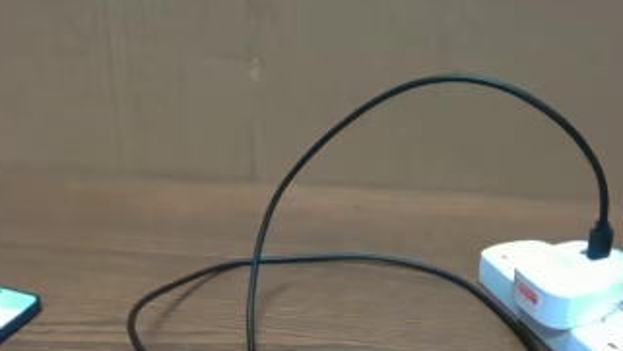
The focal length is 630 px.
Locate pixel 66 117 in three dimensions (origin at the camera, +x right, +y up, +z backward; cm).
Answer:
(-26.2, 6.2, -67.0)

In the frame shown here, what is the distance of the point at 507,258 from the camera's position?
0.441 meters

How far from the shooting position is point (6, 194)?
0.633 m

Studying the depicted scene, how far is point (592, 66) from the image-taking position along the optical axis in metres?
0.567

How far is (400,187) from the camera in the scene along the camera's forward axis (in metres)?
0.634

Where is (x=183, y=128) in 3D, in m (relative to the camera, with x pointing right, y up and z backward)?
(-0.133, 0.048, -0.652)

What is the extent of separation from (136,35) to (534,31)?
37.4 cm

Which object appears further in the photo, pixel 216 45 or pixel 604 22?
pixel 216 45

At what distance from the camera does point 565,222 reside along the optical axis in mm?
561

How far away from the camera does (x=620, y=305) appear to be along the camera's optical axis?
385mm

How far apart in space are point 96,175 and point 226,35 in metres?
0.212

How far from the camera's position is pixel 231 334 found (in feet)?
1.362

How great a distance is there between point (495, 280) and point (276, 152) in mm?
280

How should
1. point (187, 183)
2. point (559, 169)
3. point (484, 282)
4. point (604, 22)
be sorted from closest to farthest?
point (484, 282) → point (604, 22) → point (559, 169) → point (187, 183)

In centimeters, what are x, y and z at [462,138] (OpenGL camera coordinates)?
(14.4, 3.4, -60.8)

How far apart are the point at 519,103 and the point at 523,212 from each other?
3.93 inches

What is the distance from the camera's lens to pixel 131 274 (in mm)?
485

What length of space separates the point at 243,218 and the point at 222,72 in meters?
0.151

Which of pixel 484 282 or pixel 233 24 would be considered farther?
pixel 233 24

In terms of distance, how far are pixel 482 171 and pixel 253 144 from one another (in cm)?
22.8

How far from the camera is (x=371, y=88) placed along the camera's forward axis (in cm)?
60.6

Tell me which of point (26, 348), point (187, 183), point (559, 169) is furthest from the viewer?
point (187, 183)

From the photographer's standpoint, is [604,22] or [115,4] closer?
[604,22]
